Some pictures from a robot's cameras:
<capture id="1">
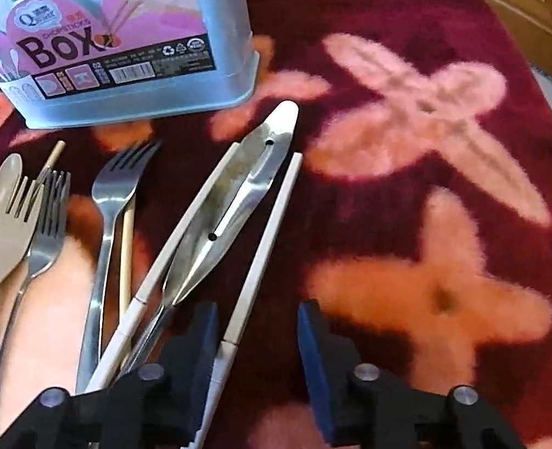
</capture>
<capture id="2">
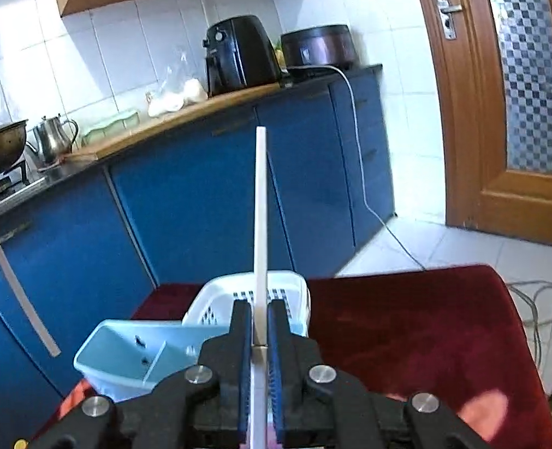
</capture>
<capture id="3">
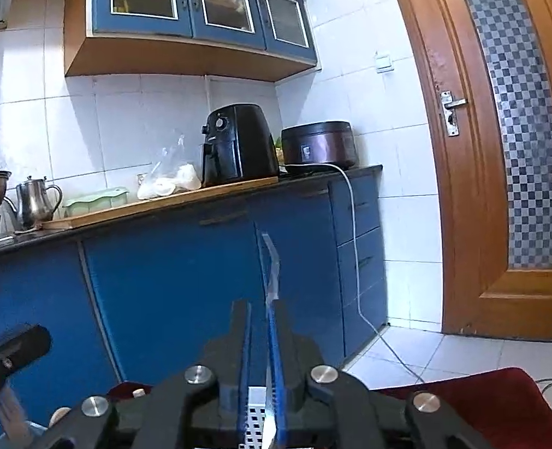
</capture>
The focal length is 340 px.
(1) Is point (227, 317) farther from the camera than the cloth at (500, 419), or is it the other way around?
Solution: point (227, 317)
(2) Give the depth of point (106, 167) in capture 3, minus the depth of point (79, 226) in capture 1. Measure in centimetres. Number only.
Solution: 93.4
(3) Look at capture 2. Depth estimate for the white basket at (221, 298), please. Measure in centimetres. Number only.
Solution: 39.7
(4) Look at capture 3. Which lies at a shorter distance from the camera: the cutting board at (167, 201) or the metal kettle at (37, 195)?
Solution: cutting board
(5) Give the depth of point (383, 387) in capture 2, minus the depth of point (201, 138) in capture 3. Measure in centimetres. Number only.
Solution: -86.2
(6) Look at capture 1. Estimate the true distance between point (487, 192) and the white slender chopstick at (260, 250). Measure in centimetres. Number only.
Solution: 11.7
